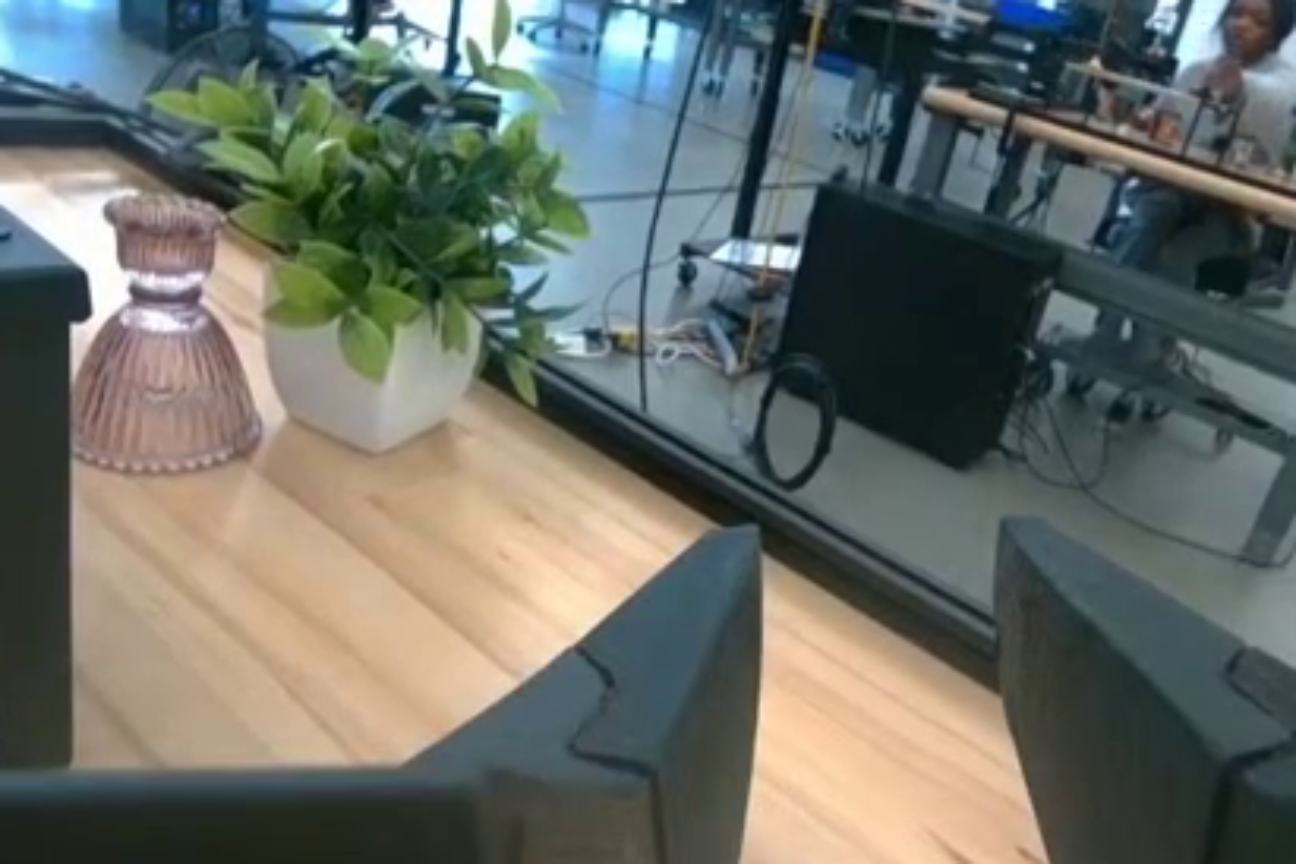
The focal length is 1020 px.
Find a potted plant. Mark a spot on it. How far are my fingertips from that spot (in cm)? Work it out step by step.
Where the fingertips would meet: pixel (890, 560), depth ~ 10.9 cm
Potted plant: pixel (405, 206), depth ~ 39.0 cm
Ahead = object depth - fingertip depth = 39.0 - 10.9 = 28.1 cm
Right of the fingertips ~ -15.9 cm
Down from the fingertips ~ -8.8 cm
Total distance = sqrt(ahead**2 + right**2 + down**2) = sqrt(28.1**2 + (-15.9)**2 + (-8.8)**2) = 33.5 cm
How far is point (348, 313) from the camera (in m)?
0.357
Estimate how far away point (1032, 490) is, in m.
2.581
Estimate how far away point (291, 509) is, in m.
0.388
